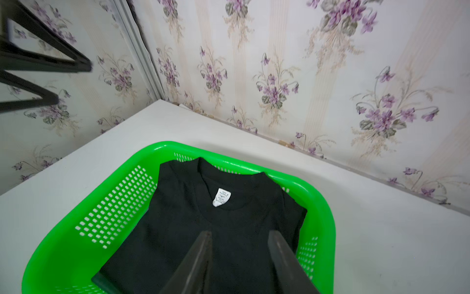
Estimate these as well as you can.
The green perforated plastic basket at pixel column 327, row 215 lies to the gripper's right.
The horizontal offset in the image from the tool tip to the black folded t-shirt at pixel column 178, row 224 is 103mm to the left.
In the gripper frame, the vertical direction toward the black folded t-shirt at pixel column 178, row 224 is down.
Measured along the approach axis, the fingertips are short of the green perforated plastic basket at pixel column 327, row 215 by 100mm.
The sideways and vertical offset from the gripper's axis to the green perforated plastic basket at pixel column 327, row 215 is 122mm to the right and 92mm down.
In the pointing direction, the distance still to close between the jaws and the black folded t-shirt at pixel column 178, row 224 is 135mm.
